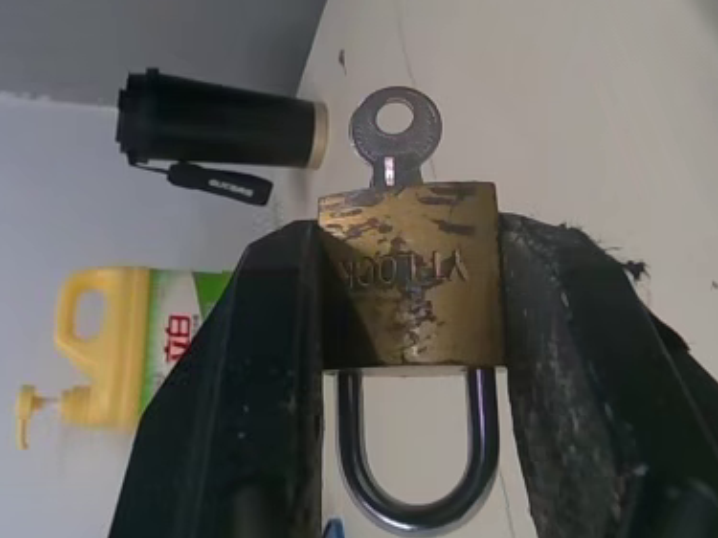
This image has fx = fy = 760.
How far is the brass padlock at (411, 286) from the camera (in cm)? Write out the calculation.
Real size ≈ 6.1 cm
Opposite edges: (403, 88), (421, 534)
Size in the image = sqrt((421 - 403)^2 + (534 - 88)^2) = 446 px
Distance from the camera = focal length * real size / size in the image = 760 * 6.1 / 446 = 10.4 cm
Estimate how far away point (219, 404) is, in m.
0.066
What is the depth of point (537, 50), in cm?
36.6
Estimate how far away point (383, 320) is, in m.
0.092
